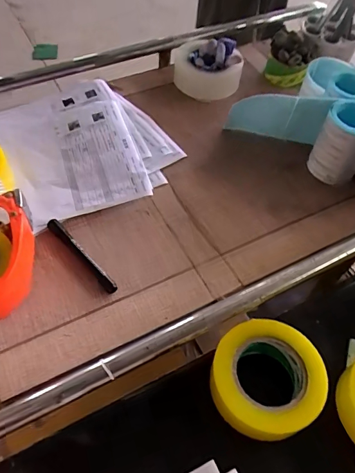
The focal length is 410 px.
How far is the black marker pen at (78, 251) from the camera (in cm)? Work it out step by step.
Edge pixels: (49, 221), (115, 292)
Physical span across the view ~ 12.7 cm
Apparent span = sqrt((115 - 49)**2 + (292 - 221)**2) = 97 px
Depth = focal length * physical span / apparent span = 410 * 12.7 / 97 = 53.7 cm
